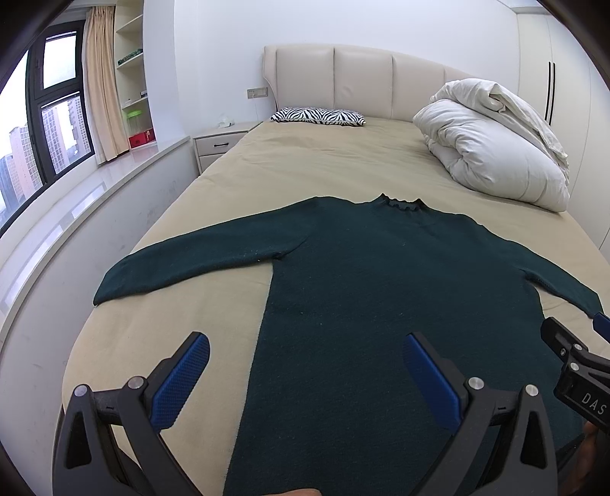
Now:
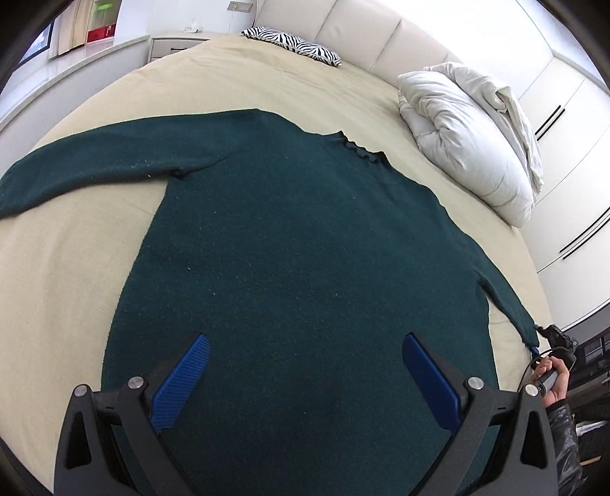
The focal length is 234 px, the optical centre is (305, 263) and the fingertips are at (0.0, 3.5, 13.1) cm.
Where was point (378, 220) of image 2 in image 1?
[425, 256]
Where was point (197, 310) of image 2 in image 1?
[310, 335]
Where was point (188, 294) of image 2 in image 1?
[303, 328]
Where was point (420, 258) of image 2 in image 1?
[464, 275]
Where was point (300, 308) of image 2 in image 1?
[377, 325]
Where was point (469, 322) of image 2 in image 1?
[519, 313]
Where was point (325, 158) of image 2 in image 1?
[375, 221]
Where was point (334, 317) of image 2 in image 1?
[402, 328]
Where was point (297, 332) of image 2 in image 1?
[376, 341]
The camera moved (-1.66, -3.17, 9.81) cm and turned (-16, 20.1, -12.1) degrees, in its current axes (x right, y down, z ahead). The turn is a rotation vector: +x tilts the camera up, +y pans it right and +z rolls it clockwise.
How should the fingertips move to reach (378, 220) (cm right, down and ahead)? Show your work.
Match in image 1: (425, 256)
Lens distortion: too large to triangulate
Depth by eye ≈ 27.0 cm
Right of the camera ≈ 8.8 cm
Down from the camera ≈ -5.3 cm
Offset = (right, down, depth) − fingertips = (8.8, -5.3, 27.0) − (0.0, 3.5, 13.1) = (8.8, -8.8, 13.9) cm
Between the fingers? no
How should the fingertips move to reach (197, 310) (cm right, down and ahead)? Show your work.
Match in image 1: (310, 335)
Lens distortion: small
Corrected for the turn = (310, 335) rotated by (16, -20.1, 12.1) degrees = (218, 260)
Parallax in y = 260 − 310 = -50 px
Pixels from centre = 260 − 263 = -3 px
Depth = (focal length × move down − pixels from centre × move ahead) ÷ parallax = (234 × (-3.17) − (-3) × 9.81) ÷ (-50) = (-741.78 − (-29.43)) ÷ (-50) = -712.35 ÷ (-50) = 14.2 cm
Right of the camera ≈ -7.2 cm
Down from the camera ≈ 3.1 cm
Offset = (right, down, depth) − fingertips = (-7.2, 3.1, 14.2) − (0.0, 3.5, 13.1) = (-7.2, -0.4, 1.1) cm
Between the fingers? no
